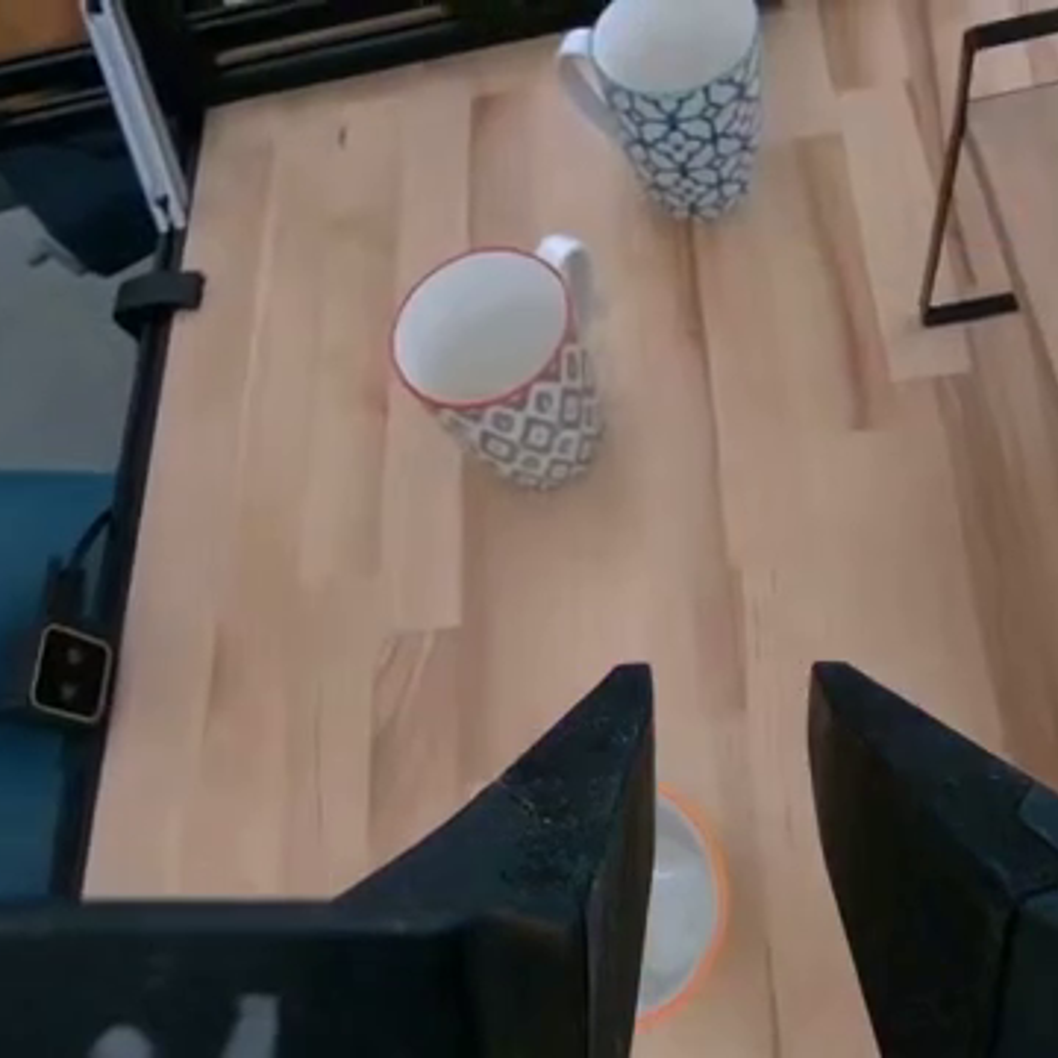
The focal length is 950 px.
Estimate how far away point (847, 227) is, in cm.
54.1
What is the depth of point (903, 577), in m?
0.457
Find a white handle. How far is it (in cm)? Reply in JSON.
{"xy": [595, 98], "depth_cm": 50.3}
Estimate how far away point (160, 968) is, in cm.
3.5
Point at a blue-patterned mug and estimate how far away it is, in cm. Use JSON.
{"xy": [662, 72], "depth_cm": 49.9}
